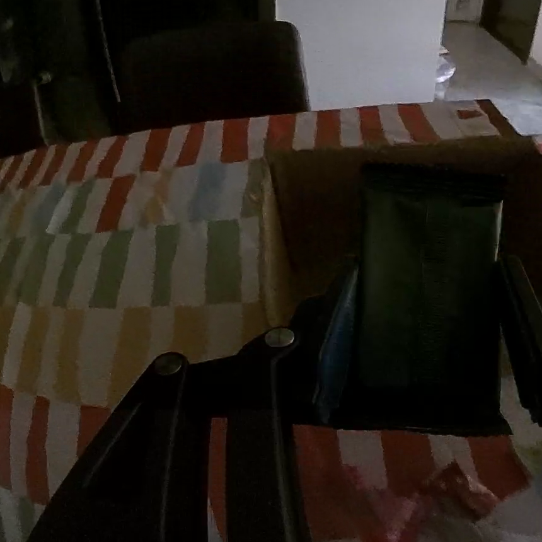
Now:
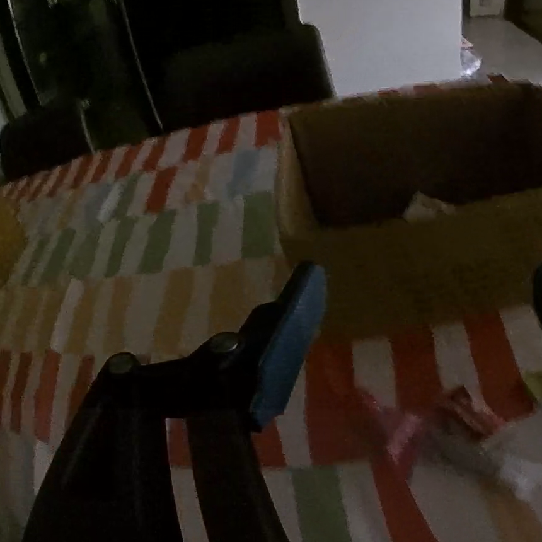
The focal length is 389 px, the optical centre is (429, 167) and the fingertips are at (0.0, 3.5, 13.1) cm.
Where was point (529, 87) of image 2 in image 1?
[531, 145]
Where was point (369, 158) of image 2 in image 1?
[356, 211]
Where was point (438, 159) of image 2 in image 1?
[427, 215]
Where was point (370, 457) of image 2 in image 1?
[361, 537]
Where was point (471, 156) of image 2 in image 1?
[468, 214]
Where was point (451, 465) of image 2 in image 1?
out of view
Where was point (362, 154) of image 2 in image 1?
[349, 206]
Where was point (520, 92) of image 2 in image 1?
[520, 150]
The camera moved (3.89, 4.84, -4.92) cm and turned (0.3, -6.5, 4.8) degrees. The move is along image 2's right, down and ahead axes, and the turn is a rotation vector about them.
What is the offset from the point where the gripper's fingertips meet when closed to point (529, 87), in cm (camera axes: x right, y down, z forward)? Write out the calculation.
Match in image 1: (531, 145)
Lens distortion: small
Without the rotation = (531, 145) rotated by (-0.3, 6.5, -4.8) degrees = (577, 136)
Parallax in y = 136 - 87 = 49 px
Pixels from centre = 136 - 167 = -31 px
Depth = (focal length × move down - pixels from centre × move ahead) / parallax = (389 × 4.84 - (-31) × (-4.92)) / 49 = (1882.76 - 152.52) / 49 = 1730.24 / 49 = 35.3 cm
Right of the camera ≈ 9.4 cm
Down from the camera ≈ -7.6 cm
From the fingertips = (right, down, depth) - fingertips = (9.4, -7.6, 35.3) - (0.0, 3.5, 13.1) = (9.4, -11.1, 22.2) cm
Is that point where the fingertips would close? no
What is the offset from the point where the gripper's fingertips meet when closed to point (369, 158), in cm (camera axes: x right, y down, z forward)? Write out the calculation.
Match in image 1: (356, 211)
Lens distortion: small
Without the rotation = (356, 211) rotated by (-0.3, 6.5, -4.8) degrees = (405, 216)
Parallax in y = 216 - 158 = 58 px
Pixels from centre = 216 - 167 = 49 px
Depth = (focal length × move down - pixels from centre × move ahead) / parallax = (389 × 4.84 - 49 × (-4.92)) / 58 = (1882.76 - (-241.08)) / 58 = 2123.84 / 58 = 36.6 cm
Right of the camera = (x - centre x) × depth / focal length = (369 - 429) × 36.6 / 389 = -5.6 cm
Down from the camera = (y - centre y) × depth / focal length = (158 - 167) × 36.6 / 389 = -0.8 cm
From the fingertips = (right, down, depth) - fingertips = (-5.6, -0.8, 36.6) - (0.0, 3.5, 13.1) = (-5.6, -4.3, 23.5) cm
Is that point where the fingertips would close? no
